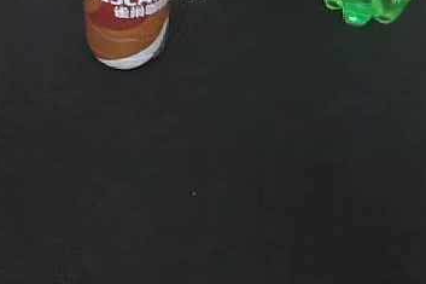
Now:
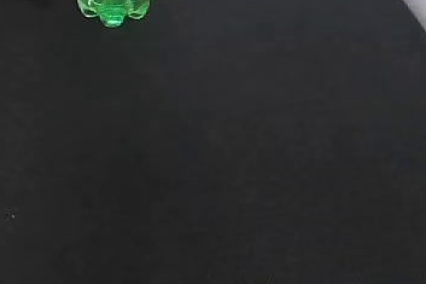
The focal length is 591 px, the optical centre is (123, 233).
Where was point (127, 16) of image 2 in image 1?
[373, 17]
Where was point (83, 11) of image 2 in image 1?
[327, 1]
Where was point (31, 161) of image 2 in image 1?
[225, 143]
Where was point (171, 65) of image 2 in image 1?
[407, 83]
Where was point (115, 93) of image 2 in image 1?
[334, 96]
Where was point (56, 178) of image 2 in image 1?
[244, 167]
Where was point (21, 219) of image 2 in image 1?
[197, 198]
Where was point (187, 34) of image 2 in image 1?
out of view
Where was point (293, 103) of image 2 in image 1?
out of view
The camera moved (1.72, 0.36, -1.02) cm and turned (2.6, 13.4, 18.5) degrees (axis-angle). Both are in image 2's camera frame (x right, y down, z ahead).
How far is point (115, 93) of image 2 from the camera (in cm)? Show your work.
Same point in image 1: (334, 96)
Lens distortion: small
Without the rotation = (334, 96) rotated by (-2.6, -13.4, -18.5) degrees = (142, 94)
Disparity in x = 142 - 115 = 27 px
Pixels from centre = 142 - 123 = 19 px
Depth = (focal length * move right - pixels from centre * move ahead) / disparity = (591 * 1.72 - 19 * (-1.02)) / 27 = (1016.52 - (-19.38)) / 27 = 1035.9 / 27 = 38.4 cm
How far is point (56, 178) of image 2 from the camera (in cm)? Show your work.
Same point in image 1: (244, 167)
Lens distortion: small
Without the rotation = (244, 167) rotated by (-2.6, -13.4, -18.5) degrees = (84, 182)
Disparity in x = 84 - 56 = 28 px
Pixels from centre = 84 - 123 = -39 px
Depth = (focal length * move right - pixels from centre * move ahead) / disparity = (591 * 1.72 - (-39) * (-1.02)) / 28 = (1016.52 - 39.78) / 28 = 976.74 / 28 = 34.9 cm
